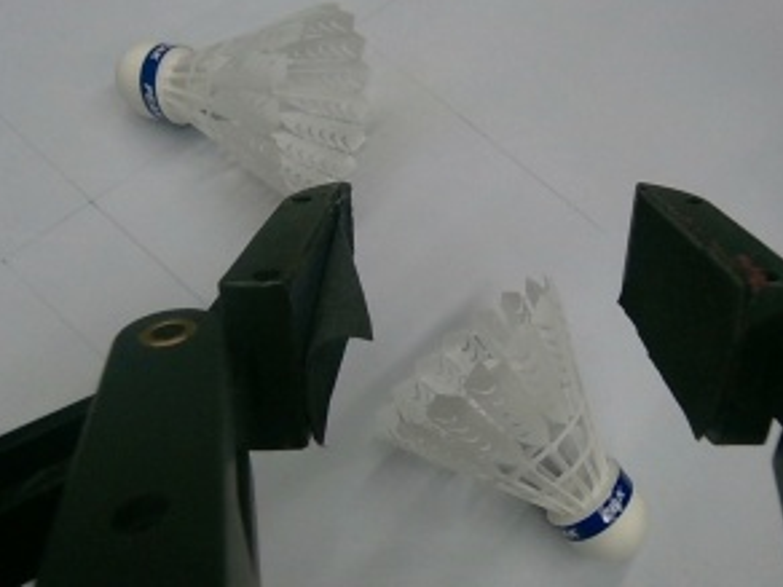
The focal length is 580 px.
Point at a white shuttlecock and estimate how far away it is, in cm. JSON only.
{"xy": [266, 89], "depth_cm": 16.0}
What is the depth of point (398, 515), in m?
0.169
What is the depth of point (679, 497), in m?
0.188
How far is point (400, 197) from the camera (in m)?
0.214
